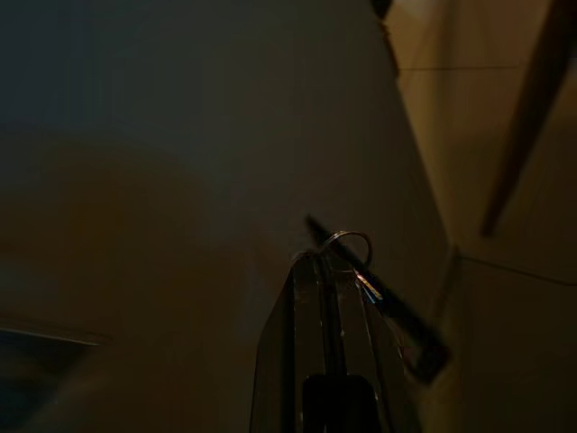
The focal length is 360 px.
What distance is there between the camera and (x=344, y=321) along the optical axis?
0.260 feet

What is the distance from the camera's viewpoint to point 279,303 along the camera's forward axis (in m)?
0.088

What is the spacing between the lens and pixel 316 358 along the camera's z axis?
0.072m

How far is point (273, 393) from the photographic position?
0.226 ft

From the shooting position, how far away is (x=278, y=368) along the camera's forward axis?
7.2cm

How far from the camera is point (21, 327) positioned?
18.3 centimetres

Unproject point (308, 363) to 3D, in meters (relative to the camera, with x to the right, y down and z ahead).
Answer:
(0.004, 0.028, 0.071)

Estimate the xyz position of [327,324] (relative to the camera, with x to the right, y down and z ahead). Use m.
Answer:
(0.008, 0.023, 0.079)

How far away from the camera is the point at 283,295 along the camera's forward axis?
0.090 metres

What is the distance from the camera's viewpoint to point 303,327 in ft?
0.256

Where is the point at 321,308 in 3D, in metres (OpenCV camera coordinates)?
(0.007, 0.020, 0.083)

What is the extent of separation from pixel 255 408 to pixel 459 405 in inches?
35.86

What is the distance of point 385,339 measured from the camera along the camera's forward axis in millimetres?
77
